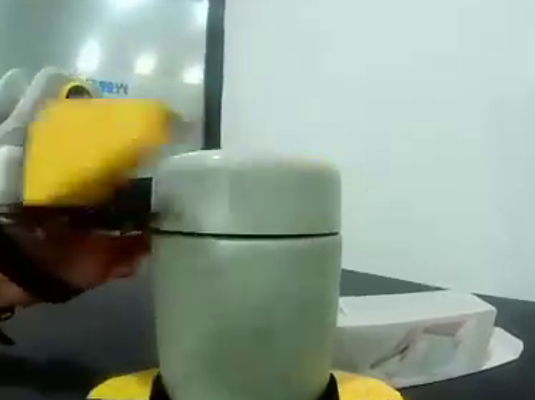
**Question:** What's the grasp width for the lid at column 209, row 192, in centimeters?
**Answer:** 1.8

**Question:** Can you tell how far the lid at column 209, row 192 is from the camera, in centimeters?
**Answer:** 6.8

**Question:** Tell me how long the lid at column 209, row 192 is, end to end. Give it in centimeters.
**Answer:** 4.9

